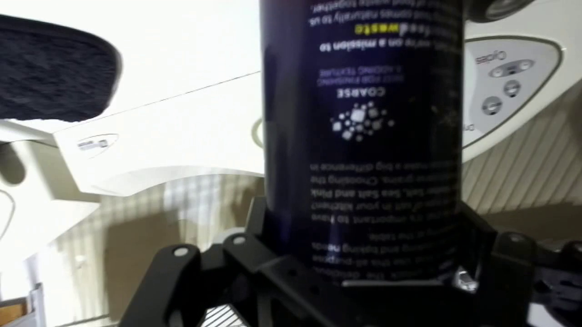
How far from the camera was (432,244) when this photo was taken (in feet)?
0.362

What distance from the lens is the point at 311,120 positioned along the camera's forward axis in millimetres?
110

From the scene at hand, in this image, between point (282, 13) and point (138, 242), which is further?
point (138, 242)

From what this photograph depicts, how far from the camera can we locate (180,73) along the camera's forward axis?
36.6 centimetres

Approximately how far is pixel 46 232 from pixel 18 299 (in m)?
0.530

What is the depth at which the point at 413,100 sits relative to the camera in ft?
0.341

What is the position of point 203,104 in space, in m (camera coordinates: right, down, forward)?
(-0.110, -0.075, 0.409)

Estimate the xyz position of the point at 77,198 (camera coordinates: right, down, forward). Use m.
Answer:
(-0.326, 0.050, 0.505)

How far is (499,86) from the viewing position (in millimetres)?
365

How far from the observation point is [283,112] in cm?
11.7

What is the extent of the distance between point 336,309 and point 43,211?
0.556m

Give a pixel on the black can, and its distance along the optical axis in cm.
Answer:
(363, 136), 10.4 cm

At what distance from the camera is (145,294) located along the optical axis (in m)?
0.087

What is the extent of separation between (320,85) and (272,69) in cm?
2.3

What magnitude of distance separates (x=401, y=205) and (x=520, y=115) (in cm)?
36.1

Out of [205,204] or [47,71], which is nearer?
[47,71]

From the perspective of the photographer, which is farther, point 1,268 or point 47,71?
point 1,268

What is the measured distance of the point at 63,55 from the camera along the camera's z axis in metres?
0.289
